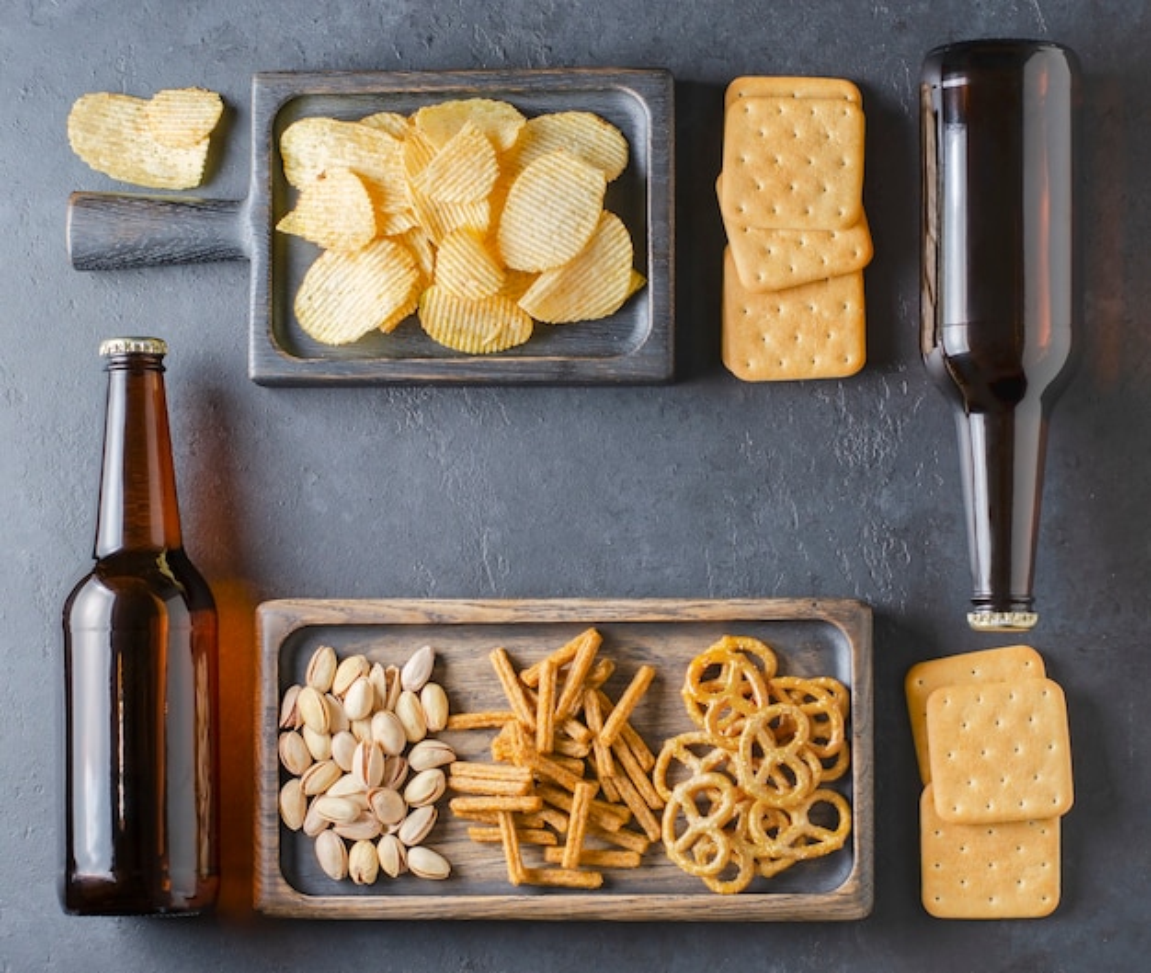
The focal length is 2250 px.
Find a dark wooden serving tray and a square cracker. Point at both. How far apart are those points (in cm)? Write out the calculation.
Dark wooden serving tray: at (653, 721), depth ≈ 99.0 cm
Square cracker: at (999, 751), depth ≈ 98.0 cm
Gap in the image plane ≈ 15.0 cm
Depth gap = 99.0 - 98.0 = 1.0 cm
Distance = √(gap in the image plane² + depth gap²) = √(15.0² + 1.0²) = 15.0 cm
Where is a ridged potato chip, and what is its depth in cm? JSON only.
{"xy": [131, 144], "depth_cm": 101.2}
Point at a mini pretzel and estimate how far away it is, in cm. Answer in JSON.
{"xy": [699, 823], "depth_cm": 96.9}
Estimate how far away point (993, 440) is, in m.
0.962
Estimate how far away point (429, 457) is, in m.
1.014
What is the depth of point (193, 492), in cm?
101.6
